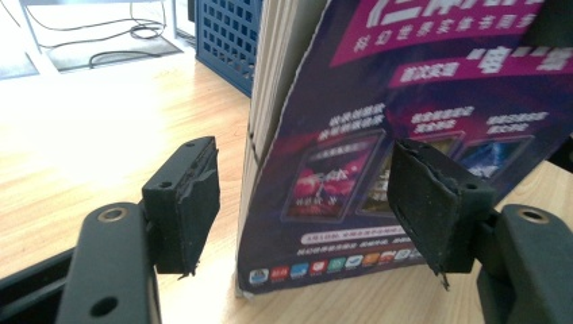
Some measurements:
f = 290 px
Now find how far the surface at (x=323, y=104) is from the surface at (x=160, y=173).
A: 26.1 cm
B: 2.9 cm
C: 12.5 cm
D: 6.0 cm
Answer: D: 6.0 cm
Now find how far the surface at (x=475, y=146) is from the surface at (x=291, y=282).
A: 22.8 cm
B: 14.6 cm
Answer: B: 14.6 cm
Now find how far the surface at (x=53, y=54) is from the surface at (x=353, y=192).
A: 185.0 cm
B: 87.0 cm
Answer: A: 185.0 cm
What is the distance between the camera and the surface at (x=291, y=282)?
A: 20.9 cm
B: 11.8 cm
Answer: A: 20.9 cm
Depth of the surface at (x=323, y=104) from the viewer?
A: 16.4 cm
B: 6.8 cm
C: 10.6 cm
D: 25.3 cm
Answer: C: 10.6 cm
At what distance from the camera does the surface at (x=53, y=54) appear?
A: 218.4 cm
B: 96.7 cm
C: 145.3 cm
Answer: C: 145.3 cm
